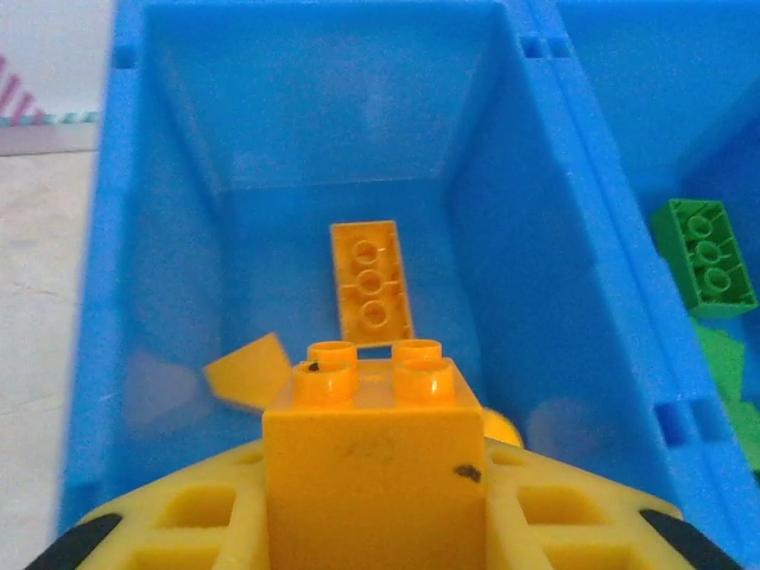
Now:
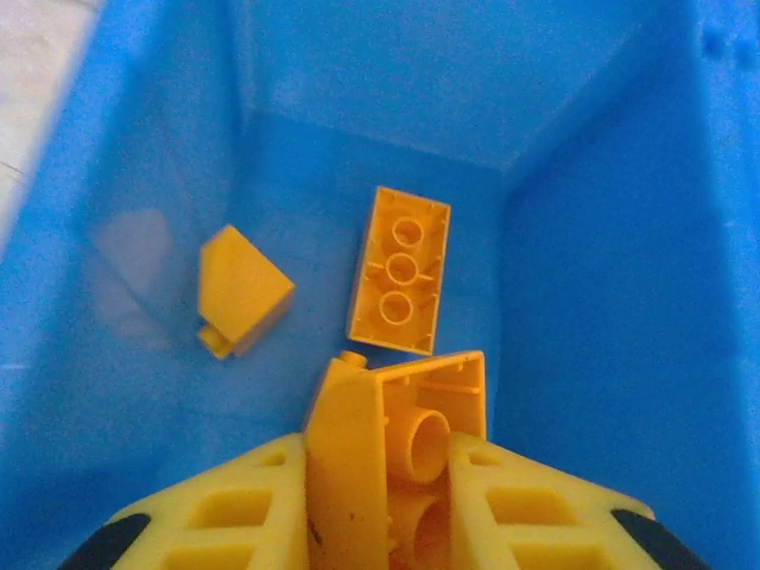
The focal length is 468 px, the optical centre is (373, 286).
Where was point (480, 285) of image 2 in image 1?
[442, 274]
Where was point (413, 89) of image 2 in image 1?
[339, 138]
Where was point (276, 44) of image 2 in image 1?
[223, 138]
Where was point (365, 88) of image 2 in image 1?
[301, 148]
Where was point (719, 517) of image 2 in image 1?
[614, 378]
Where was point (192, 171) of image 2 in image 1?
[186, 251]
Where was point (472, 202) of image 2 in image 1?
[416, 210]
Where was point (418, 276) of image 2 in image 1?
[385, 283]
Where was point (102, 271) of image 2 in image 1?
[142, 332]
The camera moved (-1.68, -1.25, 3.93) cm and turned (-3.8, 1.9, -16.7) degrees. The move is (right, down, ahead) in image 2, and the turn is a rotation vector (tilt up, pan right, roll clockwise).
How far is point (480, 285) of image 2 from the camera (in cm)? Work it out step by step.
In image 1: (442, 274)
Lens distortion: small
Corrected for the turn = (442, 274) rotated by (3.8, -1.9, 16.7) degrees = (432, 261)
Disparity in x = 432 - 480 = -48 px
Pixels from centre = 432 - 373 = 59 px
Depth = (focal length × move right - pixels from centre × move ahead) / disparity = (468 × (-1.68) - 59 × 3.93) / (-48) = (-786.24 - 231.87) / (-48) = -1018.11 / (-48) = 21.2 cm
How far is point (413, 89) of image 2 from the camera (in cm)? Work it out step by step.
In image 1: (339, 138)
Lens distortion: small
Corrected for the turn = (339, 138) rotated by (3.8, -1.9, 16.7) degrees = (372, 97)
Disparity in x = 372 - 413 = -41 px
Pixels from centre = 372 - 373 = -1 px
Depth = (focal length × move right - pixels from centre × move ahead) / disparity = (468 × (-1.68) - (-1) × 3.93) / (-41) = (-786.24 - (-3.93)) / (-41) = -782.31 / (-41) = 19.1 cm
